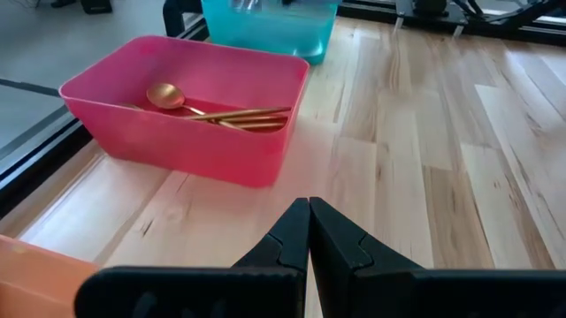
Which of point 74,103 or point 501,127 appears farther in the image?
point 501,127

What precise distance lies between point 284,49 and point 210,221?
281 mm

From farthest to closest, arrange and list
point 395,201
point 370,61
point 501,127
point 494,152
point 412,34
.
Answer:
point 412,34 → point 370,61 → point 501,127 → point 494,152 → point 395,201

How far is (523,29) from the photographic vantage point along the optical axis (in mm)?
510

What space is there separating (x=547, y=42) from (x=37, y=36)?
3.209 meters

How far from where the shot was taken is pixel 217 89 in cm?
32.1

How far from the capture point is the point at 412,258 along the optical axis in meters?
0.208

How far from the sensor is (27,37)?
2314mm

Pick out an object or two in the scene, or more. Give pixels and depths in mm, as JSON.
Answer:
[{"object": "pink bin", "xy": [177, 132], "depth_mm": 213}]

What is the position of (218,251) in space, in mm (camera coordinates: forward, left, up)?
(204, 47, -64)

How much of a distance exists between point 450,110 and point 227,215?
29.5 centimetres

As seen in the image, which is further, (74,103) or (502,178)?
(502,178)

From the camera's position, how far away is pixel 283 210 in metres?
0.233

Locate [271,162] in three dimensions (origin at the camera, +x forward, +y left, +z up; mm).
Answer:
(225, 10, 0)

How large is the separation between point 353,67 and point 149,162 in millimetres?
306

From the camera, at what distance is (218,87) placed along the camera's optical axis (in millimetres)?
319

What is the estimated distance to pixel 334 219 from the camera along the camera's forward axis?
0.084m

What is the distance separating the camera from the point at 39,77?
190.3cm
